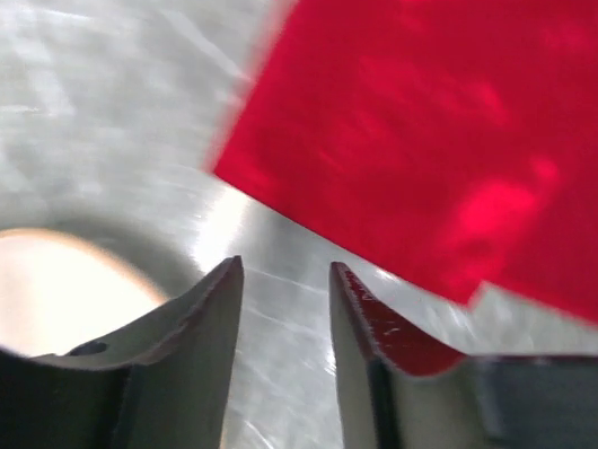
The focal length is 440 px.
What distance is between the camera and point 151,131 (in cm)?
23.6

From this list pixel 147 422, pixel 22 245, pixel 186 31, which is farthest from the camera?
pixel 186 31

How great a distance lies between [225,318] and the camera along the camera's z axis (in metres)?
0.12

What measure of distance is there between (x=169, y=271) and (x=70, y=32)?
0.14m

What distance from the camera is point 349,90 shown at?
9.17 inches

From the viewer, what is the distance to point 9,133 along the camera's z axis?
237 mm

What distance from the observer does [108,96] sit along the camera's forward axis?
235 mm

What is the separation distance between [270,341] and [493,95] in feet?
0.59

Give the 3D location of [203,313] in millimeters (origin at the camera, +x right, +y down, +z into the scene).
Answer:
(-21, 20, 98)

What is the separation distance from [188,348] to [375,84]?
18.9 cm

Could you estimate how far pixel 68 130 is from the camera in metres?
0.24

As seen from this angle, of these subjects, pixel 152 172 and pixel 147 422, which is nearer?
pixel 147 422

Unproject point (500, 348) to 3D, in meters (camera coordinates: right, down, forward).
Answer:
(0.113, 0.069, 0.246)

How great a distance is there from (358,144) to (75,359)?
0.19 metres

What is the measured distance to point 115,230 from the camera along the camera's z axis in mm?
241

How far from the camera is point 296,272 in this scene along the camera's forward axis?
24.3 cm

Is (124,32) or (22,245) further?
(124,32)

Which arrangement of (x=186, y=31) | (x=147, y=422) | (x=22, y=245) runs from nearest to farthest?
(x=147, y=422)
(x=22, y=245)
(x=186, y=31)

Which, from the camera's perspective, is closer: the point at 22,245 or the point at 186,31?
the point at 22,245

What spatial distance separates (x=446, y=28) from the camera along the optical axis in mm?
229

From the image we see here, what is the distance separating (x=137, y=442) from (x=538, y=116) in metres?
0.24

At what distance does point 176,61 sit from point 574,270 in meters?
0.24

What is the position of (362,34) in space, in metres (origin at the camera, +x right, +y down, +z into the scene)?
(0.034, -0.100, 0.230)
